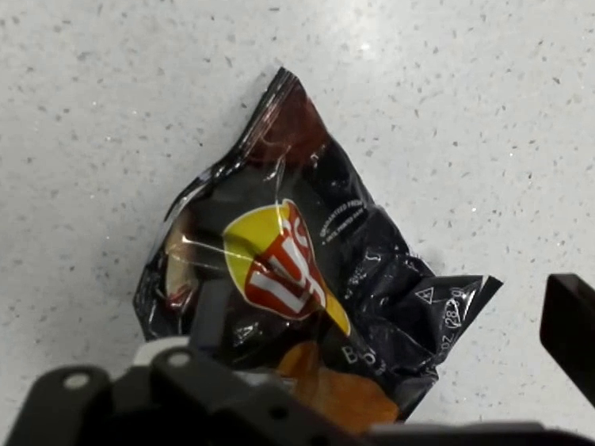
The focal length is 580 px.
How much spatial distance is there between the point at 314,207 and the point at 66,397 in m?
0.143

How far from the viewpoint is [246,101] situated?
0.239 meters

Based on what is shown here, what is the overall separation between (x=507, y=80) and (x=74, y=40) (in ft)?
0.603

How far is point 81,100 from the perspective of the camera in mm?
224

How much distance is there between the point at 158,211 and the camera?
246 mm

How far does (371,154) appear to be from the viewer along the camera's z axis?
0.853ft

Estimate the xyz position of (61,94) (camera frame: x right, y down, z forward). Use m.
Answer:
(-0.091, -0.049, 0.221)

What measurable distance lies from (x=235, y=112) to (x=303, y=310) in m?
0.086

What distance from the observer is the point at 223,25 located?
0.745 ft

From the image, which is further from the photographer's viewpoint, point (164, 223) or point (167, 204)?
point (167, 204)

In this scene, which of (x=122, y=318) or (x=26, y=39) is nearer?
(x=26, y=39)

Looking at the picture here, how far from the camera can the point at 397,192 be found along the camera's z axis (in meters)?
0.270

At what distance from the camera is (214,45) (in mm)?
229

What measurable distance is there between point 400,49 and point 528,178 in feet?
0.306

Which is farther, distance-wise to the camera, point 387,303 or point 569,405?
point 569,405

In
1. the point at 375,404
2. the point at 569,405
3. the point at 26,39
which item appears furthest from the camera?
the point at 569,405

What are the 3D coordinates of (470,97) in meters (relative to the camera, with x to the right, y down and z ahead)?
(0.077, -0.056, 0.262)

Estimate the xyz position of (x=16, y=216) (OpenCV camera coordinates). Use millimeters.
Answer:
(-115, -3, 232)

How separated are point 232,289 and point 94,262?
0.067m

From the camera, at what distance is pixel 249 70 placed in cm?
23.5

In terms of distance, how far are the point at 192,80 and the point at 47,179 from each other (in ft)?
0.233

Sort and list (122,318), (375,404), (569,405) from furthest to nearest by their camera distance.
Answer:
1. (569,405)
2. (122,318)
3. (375,404)

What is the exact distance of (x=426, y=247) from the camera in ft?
0.930
